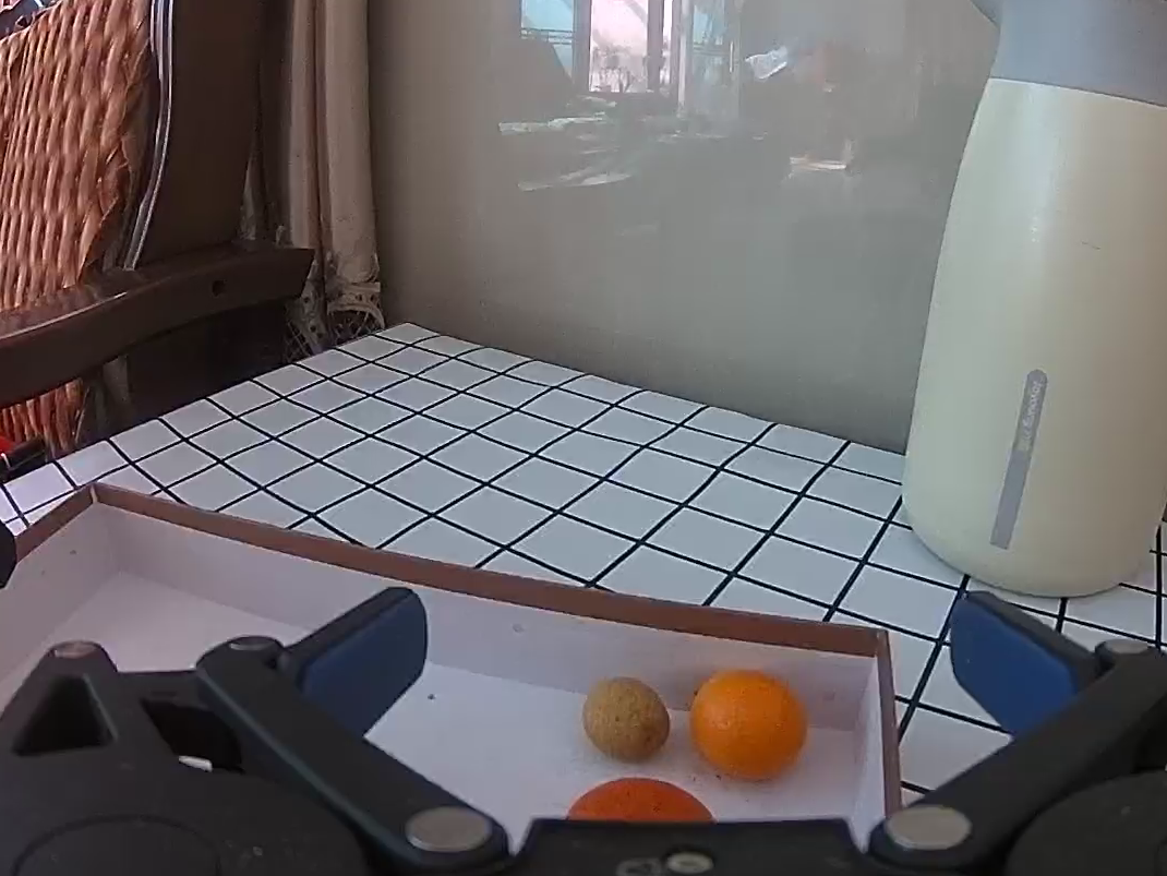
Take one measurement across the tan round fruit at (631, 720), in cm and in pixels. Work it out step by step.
Actual size ≈ 2.7 cm
Opposite edges: (582, 720), (670, 720)
Size in pixels = 670 − 582 = 88 px
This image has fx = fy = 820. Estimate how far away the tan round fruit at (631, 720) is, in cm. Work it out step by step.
Distance from the camera = focal length × actual size / size in pixels = 820 × 2.7 / 88 = 25.2 cm
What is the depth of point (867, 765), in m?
0.219
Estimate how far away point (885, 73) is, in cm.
43.5
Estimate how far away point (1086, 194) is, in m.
0.280
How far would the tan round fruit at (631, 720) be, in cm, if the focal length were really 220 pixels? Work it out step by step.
Distance from the camera = focal length × actual size / size in pixels = 220 × 2.7 / 88 = 6.8 cm
